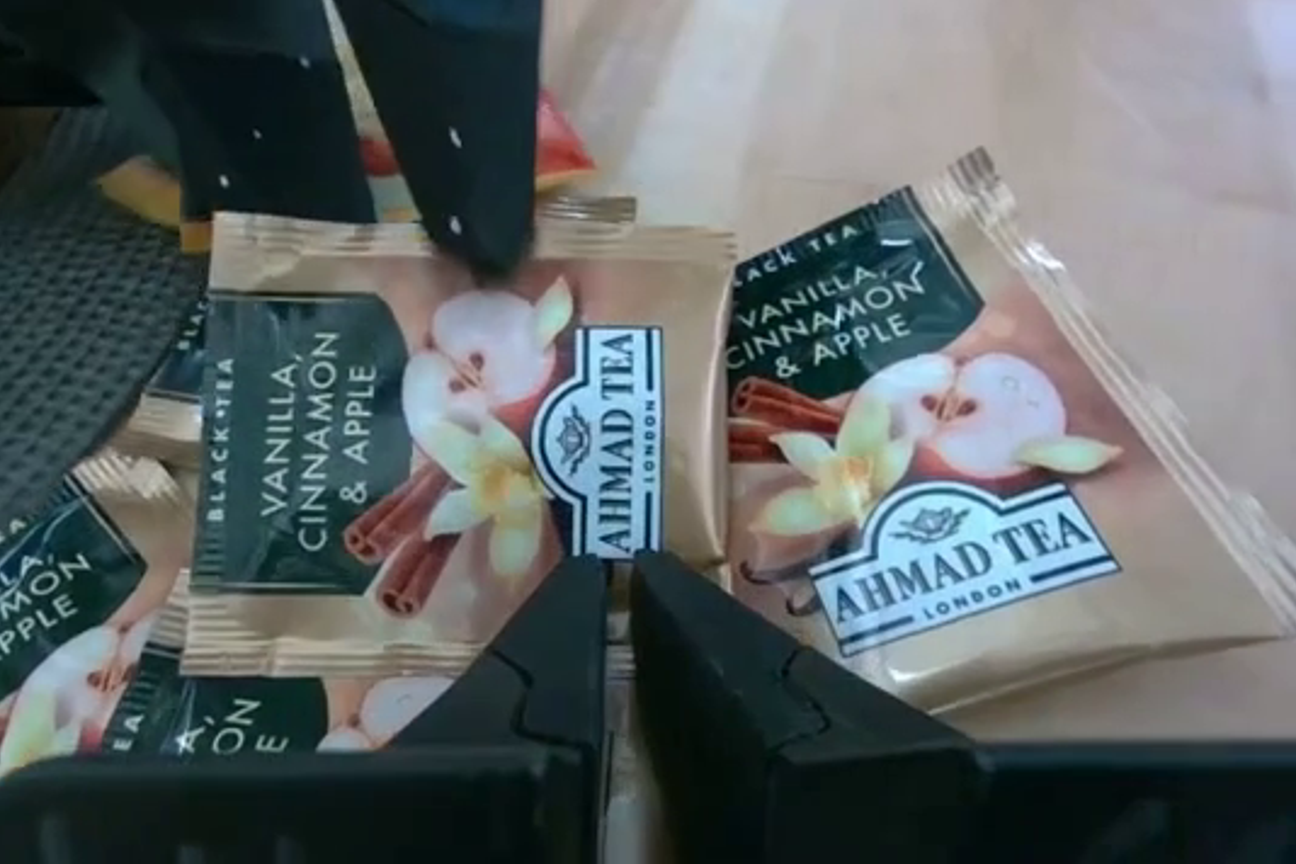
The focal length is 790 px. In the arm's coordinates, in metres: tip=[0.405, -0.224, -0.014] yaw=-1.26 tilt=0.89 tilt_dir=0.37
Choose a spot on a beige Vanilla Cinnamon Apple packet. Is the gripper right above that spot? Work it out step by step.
Beige Vanilla Cinnamon Apple packet: pixel (467, 428)
Spot straight below the gripper: (608, 571)
Offset right in the image ≈ -0.018 m
Offset up in the image ≈ 0.015 m
Image right, in the arm's axes = (cos(yaw), sin(yaw)) = (cos(-1.26), sin(-1.26)) = (0.306, -0.952)
Image up, in the arm's axes = (-sin(yaw), cos(yaw)) = (0.952, 0.306)
Move = offset right * image right + offset up * image up = -0.018 * (0.306, -0.952) + 0.015 * (0.952, 0.306) = (0.009, 0.022) m
New position = tip + move = (0.405, -0.224) + (0.009, 0.022) = (0.414, -0.202) m
Length of the move = sqrt(0.009^2 + 0.022^2) = 0.024 m
Lined up (within 0.02 m)? 0.024 >= 0.02, so no
